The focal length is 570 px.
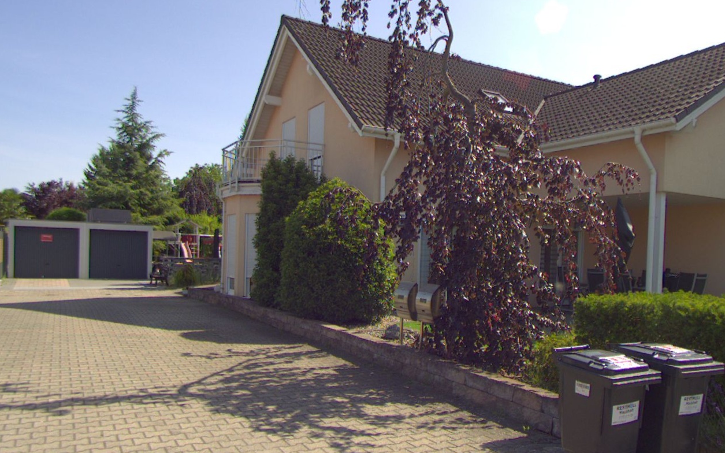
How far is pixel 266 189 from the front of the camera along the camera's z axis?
12.3 m

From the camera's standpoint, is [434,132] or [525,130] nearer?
[525,130]

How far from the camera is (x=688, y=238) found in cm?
1410

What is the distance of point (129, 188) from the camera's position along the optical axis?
110 ft

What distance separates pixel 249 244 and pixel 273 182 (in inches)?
121

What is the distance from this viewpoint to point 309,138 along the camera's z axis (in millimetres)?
14832

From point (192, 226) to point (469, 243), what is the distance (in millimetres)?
36857

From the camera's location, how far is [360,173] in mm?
13088

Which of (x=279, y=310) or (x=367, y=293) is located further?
(x=279, y=310)

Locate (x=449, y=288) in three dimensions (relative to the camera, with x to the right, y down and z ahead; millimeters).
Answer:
(955, 662, 6271)

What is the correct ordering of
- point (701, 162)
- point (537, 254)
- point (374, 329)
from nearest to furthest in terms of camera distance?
1. point (374, 329)
2. point (701, 162)
3. point (537, 254)

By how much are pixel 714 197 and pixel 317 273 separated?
9.92 m

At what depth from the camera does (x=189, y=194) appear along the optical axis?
50.2 metres

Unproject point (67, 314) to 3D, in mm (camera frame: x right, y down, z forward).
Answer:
(-5665, 1608, 10708)

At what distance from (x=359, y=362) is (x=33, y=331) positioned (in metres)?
5.09

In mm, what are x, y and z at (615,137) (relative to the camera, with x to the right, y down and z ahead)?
(5299, -1773, 12228)

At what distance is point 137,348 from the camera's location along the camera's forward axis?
25.6ft

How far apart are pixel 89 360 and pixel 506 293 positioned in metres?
5.06

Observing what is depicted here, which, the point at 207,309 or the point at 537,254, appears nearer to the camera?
the point at 207,309

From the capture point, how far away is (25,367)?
6318mm

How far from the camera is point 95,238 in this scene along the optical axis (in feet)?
85.9

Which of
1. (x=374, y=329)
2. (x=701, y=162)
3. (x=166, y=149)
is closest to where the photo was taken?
(x=374, y=329)

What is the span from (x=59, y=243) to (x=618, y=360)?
26973 mm
